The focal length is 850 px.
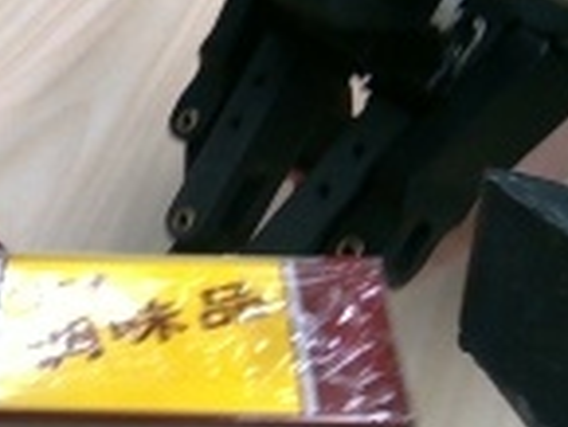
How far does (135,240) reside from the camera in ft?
0.844

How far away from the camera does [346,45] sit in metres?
0.167

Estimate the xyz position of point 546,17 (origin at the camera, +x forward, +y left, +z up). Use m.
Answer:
(0.150, -0.042, 0.033)

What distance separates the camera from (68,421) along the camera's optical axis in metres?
0.094

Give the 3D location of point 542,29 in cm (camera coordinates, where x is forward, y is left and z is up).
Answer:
(15.1, -4.2, 3.1)

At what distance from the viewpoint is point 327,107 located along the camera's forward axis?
0.187 m

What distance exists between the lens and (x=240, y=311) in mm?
106

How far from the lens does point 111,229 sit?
258mm

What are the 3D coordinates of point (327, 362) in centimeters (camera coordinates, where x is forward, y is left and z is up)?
(10.3, -0.4, -1.7)

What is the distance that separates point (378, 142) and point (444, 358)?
0.346 feet

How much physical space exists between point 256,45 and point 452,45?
45 millimetres

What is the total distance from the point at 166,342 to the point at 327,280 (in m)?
0.020

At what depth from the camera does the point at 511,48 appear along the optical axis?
0.509ft

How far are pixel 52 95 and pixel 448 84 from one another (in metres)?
0.173

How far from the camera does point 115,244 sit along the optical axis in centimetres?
25.4

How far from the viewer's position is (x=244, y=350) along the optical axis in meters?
0.104

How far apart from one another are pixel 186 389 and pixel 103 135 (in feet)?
0.646
